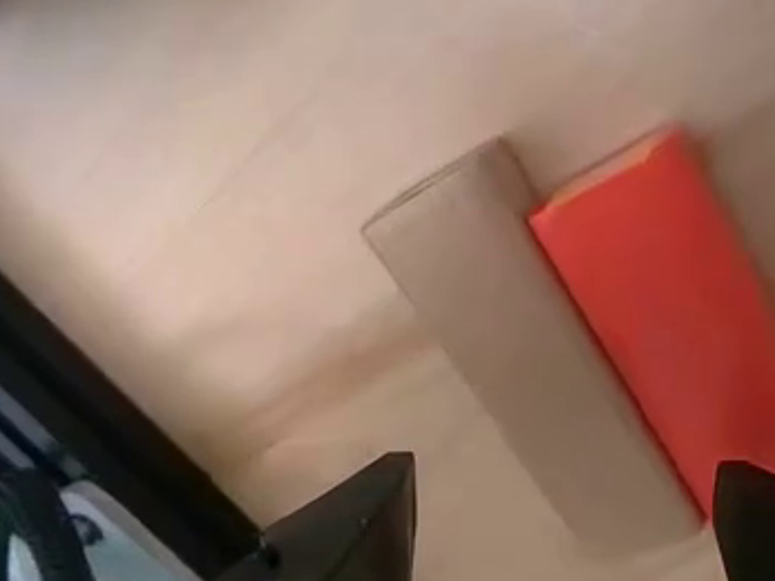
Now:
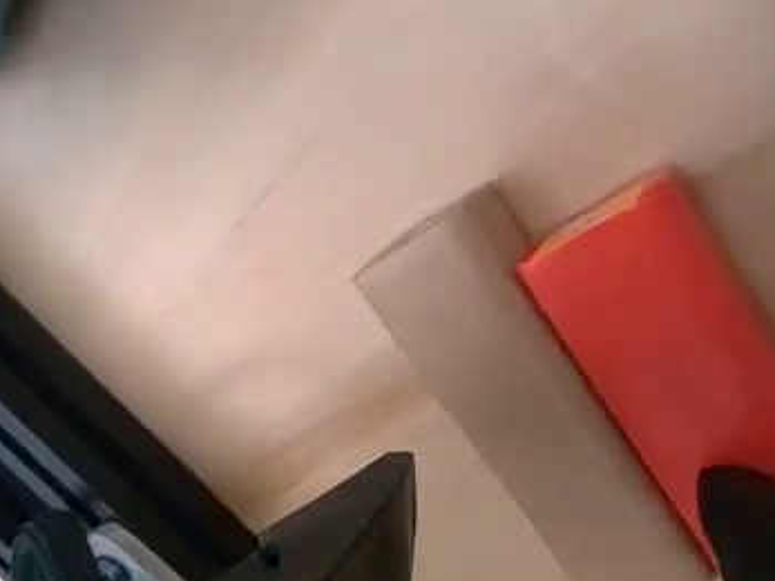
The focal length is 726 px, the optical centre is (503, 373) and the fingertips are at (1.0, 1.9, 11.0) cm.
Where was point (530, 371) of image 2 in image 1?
[538, 321]
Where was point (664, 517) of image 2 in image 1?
[659, 461]
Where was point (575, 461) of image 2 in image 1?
[577, 408]
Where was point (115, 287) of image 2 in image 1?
[90, 240]
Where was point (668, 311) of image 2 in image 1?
[675, 263]
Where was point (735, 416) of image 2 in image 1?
[734, 377]
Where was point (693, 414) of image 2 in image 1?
[694, 372]
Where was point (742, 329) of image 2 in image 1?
[742, 284]
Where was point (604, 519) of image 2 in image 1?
[603, 465]
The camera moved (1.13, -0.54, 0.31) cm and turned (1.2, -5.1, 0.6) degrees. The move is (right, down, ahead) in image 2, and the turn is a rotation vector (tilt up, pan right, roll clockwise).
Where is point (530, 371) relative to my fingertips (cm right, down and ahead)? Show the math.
Match in image 1: (538, 321)
Lens distortion: small
Without the rotation = (538, 321) rotated by (-1.2, 5.1, -0.6) degrees = (603, 335)
Disparity in x = 603 - 530 = 73 px
Pixels from centre = 603 - 503 = 100 px
Depth = (focal length × move right - pixels from centre × move ahead) / disparity = (726 × 1.13 - 100 × 0.31) / 73 = (820.38 - 31) / 73 = 789.38 / 73 = 10.8 cm
Right of the camera = (x - centre x) × depth / focal length = (530 - 503) × 10.8 / 726 = 0.4 cm
Down from the camera = (y - centre y) × depth / focal length = (371 - 373) × 10.8 / 726 = 0.0 cm
Offset = (right, down, depth) - fingertips = (0.4, 0.0, 10.8) - (1.0, 1.9, 11.0) = (-0.6, -1.9, -0.2) cm
Between the fingers? no
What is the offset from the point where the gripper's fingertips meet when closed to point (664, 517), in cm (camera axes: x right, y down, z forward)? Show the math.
Match in image 1: (659, 461)
Lens distortion: small
Without the rotation = (659, 461) rotated by (-1.2, 5.1, -0.6) degrees = (730, 477)
Disparity in x = 730 - 664 = 66 px
Pixels from centre = 730 - 503 = 227 px
Depth = (focal length × move right - pixels from centre × move ahead) / disparity = (726 × 1.13 - 227 × 0.31) / 66 = (820.38 - 70.37) / 66 = 750.01 / 66 = 11.4 cm
Right of the camera = (x - centre x) × depth / focal length = (664 - 503) × 11.4 / 726 = 2.5 cm
Down from the camera = (y - centre y) × depth / focal length = (517 - 373) × 11.4 / 726 = 2.3 cm
Offset = (right, down, depth) - fingertips = (2.5, 2.3, 11.4) - (1.0, 1.9, 11.0) = (1.5, 0.4, 0.4) cm
Between the fingers? yes
